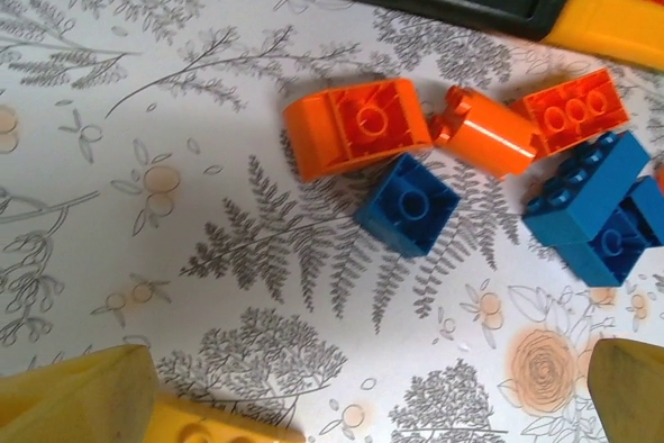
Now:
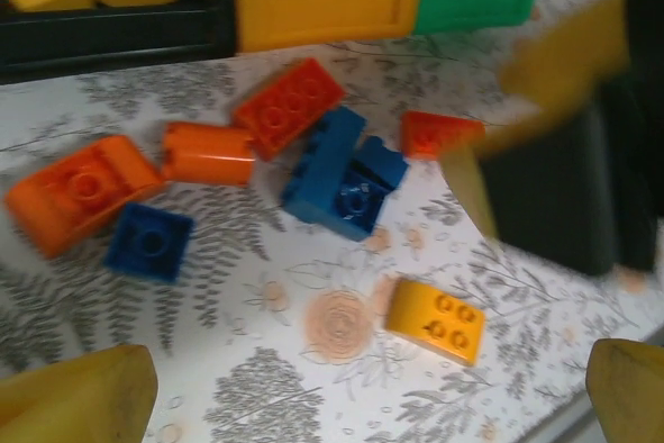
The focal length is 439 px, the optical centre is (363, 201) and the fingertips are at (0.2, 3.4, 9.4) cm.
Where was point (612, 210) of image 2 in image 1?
out of view
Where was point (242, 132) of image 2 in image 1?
[528, 122]
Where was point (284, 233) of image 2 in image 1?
[517, 246]
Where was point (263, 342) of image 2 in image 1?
[466, 356]
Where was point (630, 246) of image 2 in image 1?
out of view
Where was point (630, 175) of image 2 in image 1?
out of view
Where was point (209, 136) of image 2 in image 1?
[501, 115]
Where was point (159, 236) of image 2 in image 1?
[422, 200]
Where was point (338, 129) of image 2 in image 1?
[623, 157]
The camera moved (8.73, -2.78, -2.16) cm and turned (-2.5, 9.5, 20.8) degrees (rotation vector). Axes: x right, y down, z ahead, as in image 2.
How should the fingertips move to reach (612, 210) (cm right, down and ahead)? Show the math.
In image 1: out of view, so can't triangulate
Depth ≈ 12.0 cm
Right of the camera = (x − centre x) × depth / focal length = (612 − 363) × 12.0 / 439 = 6.8 cm
Down from the camera = (y − centre y) × depth / focal length = (210 − 201) × 12.0 / 439 = 0.2 cm
From the fingertips = (right, down, depth) − fingertips = (6.8, 0.2, 12.0) − (0.2, 3.4, 9.4) = (6.6, -3.2, 2.6) cm
Between the fingers? no
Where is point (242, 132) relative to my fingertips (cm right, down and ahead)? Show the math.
In image 1: (528, 122)
Lens distortion: small
Corrected for the turn = (528, 122) rotated by (2.5, -9.5, -20.8) degrees = (412, 67)
Disparity in x = 412 − 242 = 170 px
Pixels from centre = 412 − 363 = 49 px
Depth = (focal length × move right − pixels from centre × move ahead) / disparity = (439 × 8.73 − 49 × (-2.16)) / 170 = (3832.47 − (-105.84)) / 170 = 3938.31 / 170 = 23.2 cm
Right of the camera = (x − centre x) × depth / focal length = (242 − 363) × 23.2 / 439 = -6.4 cm
Down from the camera = (y − centre y) × depth / focal length = (132 − 201) × 23.2 / 439 = -3.6 cm
From the fingertips = (right, down, depth) − fingertips = (-6.4, -3.6, 23.2) − (0.2, 3.4, 9.4) = (-6.6, -7.0, 13.8) cm
Between the fingers? no
